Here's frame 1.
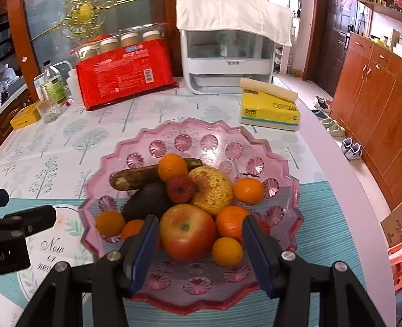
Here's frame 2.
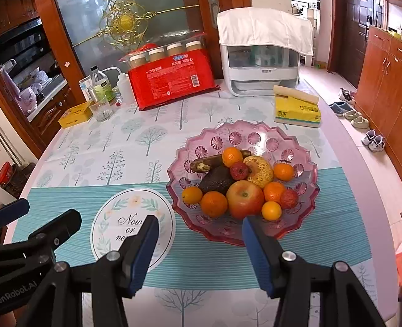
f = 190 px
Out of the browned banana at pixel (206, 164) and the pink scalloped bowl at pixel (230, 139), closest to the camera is the browned banana.
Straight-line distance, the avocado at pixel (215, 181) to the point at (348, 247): 29.4 centimetres.
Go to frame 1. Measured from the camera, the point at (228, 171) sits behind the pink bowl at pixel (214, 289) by 13.9 centimetres.
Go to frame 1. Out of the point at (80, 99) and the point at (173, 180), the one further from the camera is the point at (80, 99).
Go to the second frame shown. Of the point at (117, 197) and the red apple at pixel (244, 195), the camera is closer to the red apple at pixel (244, 195).
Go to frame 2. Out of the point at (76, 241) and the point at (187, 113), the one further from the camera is the point at (187, 113).
